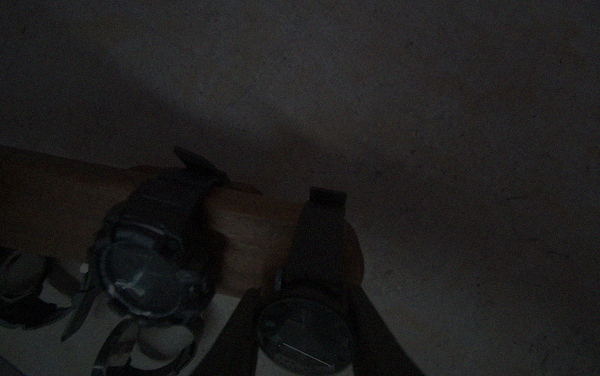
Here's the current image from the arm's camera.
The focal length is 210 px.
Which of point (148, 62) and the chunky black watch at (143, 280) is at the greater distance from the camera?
point (148, 62)

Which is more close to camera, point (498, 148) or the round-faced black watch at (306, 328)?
the round-faced black watch at (306, 328)

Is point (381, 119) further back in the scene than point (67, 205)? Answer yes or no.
yes

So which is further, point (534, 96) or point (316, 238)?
point (534, 96)

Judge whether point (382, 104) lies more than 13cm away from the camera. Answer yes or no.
yes

